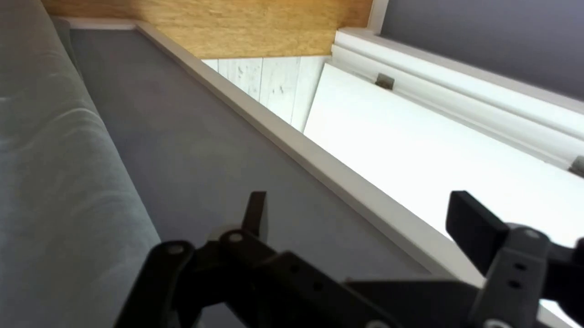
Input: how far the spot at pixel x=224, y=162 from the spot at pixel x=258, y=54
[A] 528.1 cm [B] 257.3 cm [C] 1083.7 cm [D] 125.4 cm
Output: D
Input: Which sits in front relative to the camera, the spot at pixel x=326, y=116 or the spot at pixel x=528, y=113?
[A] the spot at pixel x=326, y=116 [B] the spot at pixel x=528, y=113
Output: B
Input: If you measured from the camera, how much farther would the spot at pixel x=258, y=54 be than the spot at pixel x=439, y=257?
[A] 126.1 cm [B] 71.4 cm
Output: A
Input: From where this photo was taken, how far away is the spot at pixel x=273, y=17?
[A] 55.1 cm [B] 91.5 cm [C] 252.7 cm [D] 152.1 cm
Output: D
